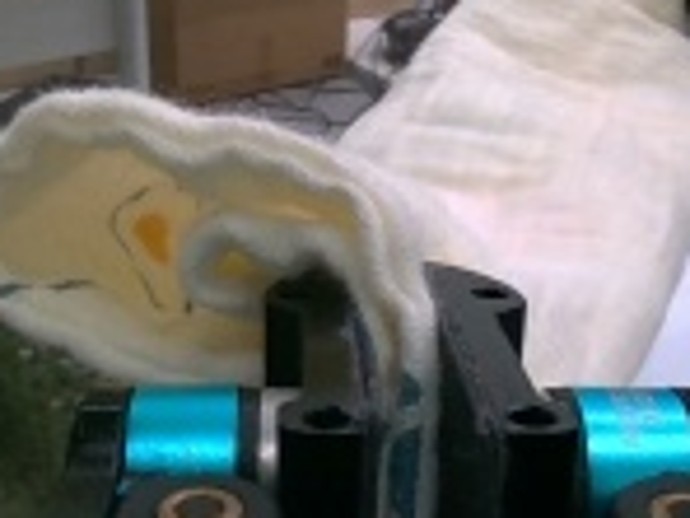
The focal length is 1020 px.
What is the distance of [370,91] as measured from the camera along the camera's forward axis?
2.733m

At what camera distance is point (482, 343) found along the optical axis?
3.69 inches

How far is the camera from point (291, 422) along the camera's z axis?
80 mm

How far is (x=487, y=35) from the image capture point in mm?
280

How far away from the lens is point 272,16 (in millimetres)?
2635

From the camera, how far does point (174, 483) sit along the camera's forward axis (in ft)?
0.236

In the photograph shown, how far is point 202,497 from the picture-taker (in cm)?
7.1

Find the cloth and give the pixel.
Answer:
[510, 184]
